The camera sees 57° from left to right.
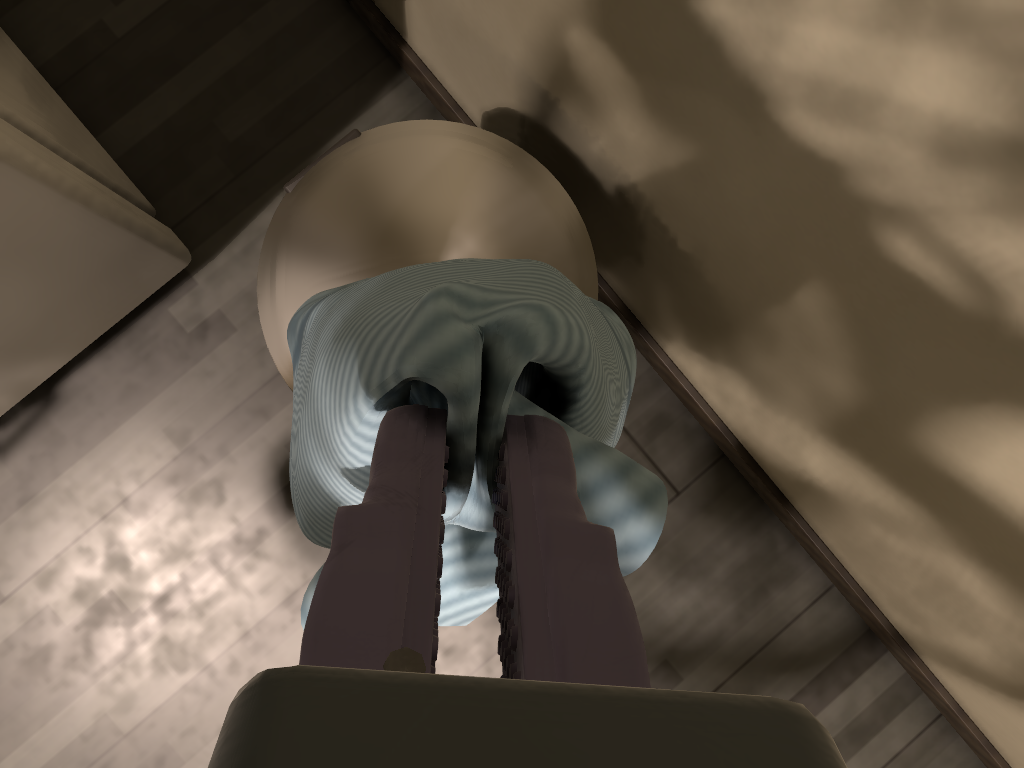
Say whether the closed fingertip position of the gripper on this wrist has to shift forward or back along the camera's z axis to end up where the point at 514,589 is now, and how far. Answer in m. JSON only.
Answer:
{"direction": "back", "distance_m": 0.049}

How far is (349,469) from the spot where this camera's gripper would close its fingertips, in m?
0.064

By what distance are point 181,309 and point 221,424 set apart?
133mm

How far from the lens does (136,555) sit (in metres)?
1.020

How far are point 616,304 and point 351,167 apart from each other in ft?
1.333

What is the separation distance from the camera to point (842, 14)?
371 millimetres

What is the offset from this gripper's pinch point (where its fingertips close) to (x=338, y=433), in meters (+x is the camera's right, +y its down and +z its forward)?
(-0.030, -0.002, 0.037)

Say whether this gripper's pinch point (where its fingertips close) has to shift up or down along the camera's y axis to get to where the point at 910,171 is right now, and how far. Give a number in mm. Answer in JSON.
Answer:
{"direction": "up", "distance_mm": 104}

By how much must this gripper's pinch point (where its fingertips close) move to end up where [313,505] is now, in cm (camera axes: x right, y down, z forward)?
(-5.6, 2.6, 13.1)

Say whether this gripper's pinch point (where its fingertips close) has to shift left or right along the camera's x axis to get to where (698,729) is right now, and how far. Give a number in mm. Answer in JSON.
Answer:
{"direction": "right", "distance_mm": 16}

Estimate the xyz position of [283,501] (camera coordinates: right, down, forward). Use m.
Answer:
(-0.250, 0.128, 1.032)

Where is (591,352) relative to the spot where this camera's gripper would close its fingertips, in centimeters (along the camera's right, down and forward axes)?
(2.2, -1.8, 1.1)

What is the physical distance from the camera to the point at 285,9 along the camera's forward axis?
1045 mm

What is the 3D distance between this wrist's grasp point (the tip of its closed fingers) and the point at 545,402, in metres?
0.048

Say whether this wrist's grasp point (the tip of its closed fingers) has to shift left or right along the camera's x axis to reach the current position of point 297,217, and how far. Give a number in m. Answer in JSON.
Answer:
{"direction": "left", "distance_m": 0.145}

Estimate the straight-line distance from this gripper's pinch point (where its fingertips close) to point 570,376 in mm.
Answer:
26

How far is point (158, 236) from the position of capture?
2.850 ft

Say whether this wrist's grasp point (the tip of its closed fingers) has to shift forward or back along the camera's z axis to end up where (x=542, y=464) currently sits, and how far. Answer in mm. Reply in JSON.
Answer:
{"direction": "back", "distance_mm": 22}

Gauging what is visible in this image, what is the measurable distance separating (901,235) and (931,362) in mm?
99

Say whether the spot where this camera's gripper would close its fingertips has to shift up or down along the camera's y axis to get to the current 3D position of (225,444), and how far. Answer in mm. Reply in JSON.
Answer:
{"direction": "down", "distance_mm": 54}
